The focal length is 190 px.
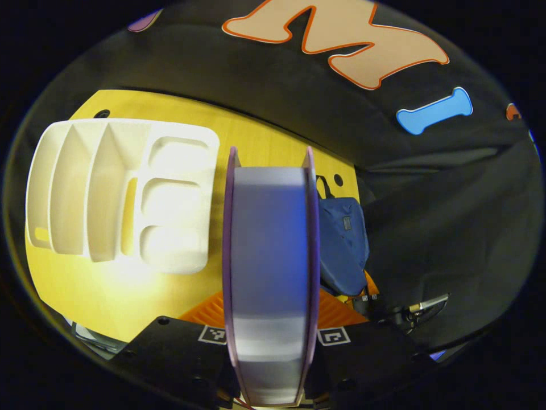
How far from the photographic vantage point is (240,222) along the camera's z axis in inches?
2.88

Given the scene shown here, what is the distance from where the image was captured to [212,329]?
6.8 centimetres

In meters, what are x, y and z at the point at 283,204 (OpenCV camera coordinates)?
(0.004, 0.000, 0.075)

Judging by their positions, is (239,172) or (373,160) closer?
(239,172)

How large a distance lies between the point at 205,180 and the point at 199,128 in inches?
3.75

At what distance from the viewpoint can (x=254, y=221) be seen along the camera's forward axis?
0.241ft

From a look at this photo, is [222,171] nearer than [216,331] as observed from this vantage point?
No

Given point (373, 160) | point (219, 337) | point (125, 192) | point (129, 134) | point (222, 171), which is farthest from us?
point (373, 160)

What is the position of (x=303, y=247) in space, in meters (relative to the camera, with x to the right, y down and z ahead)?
(0.012, 0.020, 0.071)

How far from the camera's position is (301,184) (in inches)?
3.07

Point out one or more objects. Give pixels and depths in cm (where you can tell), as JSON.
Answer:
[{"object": "schoolbag", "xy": [343, 239]}, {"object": "white bookshelf", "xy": [120, 193], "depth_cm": 29.4}, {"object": "thick book", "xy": [268, 267], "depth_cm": 6.9}, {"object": "yellow wooden table", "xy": [98, 290]}]

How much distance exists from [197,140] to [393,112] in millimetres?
453

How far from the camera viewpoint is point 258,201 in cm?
7.6

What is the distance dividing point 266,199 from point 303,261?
0.033 meters

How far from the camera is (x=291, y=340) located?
6.0 centimetres

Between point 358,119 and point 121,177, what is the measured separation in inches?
23.53

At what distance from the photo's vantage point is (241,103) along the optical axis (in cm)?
41.3

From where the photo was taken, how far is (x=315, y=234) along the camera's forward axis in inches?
2.76
